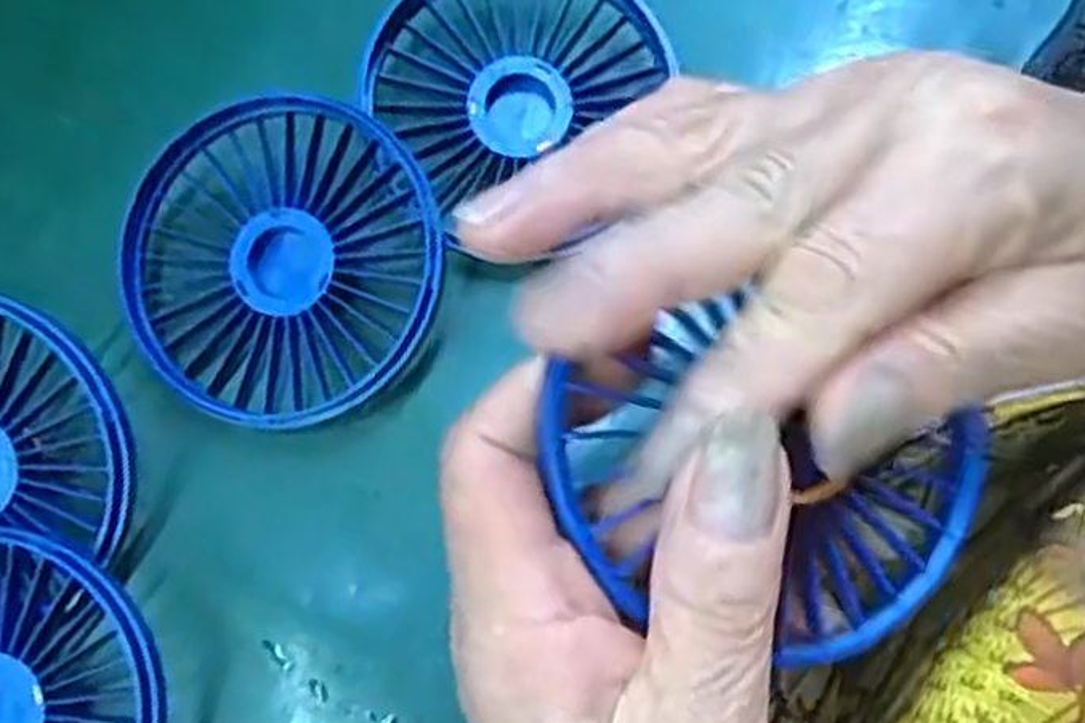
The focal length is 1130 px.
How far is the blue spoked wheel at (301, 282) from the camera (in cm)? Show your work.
Opposite edges: (282, 95), (282, 431)
True span ≈ 9.1 cm
Span in the image = 431 − 95 = 336 px
Depth = focal length × true span / span in the image = 1130 × 9.1 / 336 = 30.6 cm
